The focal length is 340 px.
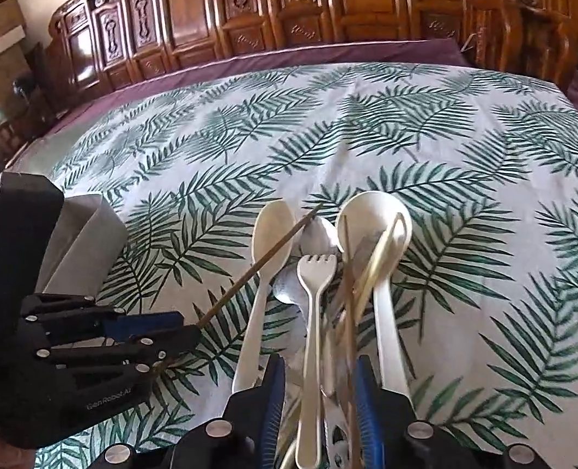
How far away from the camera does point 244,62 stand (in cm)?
105.8

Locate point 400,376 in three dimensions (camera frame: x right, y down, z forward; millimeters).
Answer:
(58, 73, 156)

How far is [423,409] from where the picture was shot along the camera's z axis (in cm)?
15.8

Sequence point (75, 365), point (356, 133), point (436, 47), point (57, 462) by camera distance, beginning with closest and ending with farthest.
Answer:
1. point (75, 365)
2. point (57, 462)
3. point (356, 133)
4. point (436, 47)

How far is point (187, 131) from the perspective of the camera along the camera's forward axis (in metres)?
0.471

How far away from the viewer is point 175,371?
0.688 feet

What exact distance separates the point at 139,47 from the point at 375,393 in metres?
1.667

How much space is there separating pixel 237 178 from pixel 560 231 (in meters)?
0.312

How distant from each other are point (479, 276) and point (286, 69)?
20.01 inches

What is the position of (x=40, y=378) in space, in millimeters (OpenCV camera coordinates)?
(-106, 54, 102)

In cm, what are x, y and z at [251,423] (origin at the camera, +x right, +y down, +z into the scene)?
(-1.1, 4.9, 7.7)

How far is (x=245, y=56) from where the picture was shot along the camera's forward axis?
111.4cm

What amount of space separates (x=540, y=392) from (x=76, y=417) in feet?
0.797

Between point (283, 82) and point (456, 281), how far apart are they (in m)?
0.449

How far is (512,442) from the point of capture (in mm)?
128

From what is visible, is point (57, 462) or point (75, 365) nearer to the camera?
point (75, 365)

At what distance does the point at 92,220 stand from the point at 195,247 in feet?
0.345

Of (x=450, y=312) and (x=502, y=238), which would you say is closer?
(x=450, y=312)

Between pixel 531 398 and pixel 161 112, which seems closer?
pixel 531 398

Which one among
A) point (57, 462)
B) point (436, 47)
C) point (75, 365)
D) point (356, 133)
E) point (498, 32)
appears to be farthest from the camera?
point (436, 47)

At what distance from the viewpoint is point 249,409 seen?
0.084 m

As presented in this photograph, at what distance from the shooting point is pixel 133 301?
26.3cm

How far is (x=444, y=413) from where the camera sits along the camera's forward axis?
0.501 ft
